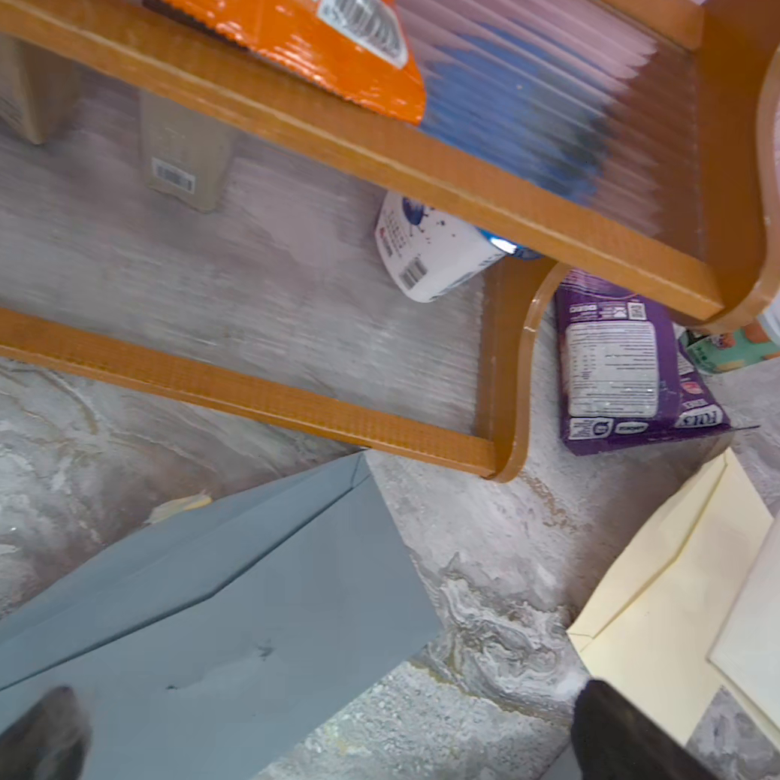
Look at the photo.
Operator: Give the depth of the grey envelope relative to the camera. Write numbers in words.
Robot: twenty-five centimetres
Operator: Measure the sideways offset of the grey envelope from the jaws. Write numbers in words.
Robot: left by six centimetres
